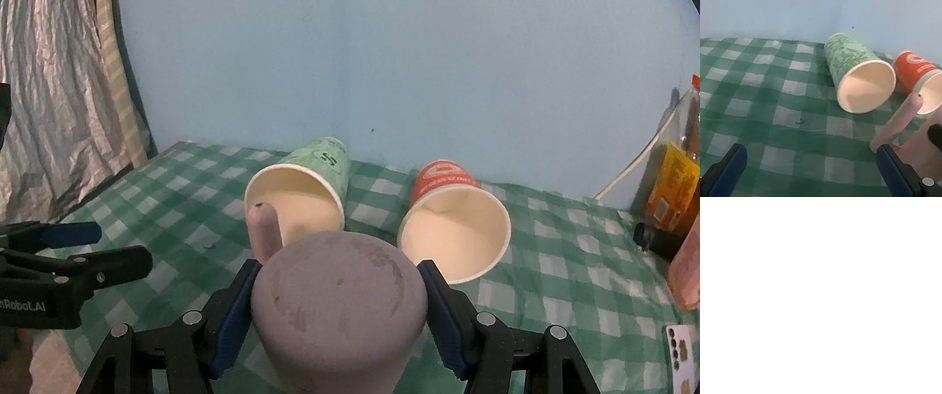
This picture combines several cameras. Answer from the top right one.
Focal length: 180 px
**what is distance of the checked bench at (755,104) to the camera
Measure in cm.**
22.9 centimeters

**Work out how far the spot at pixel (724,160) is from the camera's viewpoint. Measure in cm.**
8.3 centimeters

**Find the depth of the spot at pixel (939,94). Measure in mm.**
272 millimeters

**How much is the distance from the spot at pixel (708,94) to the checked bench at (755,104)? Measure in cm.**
7.9 centimeters

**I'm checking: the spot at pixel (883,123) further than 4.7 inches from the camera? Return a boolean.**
true

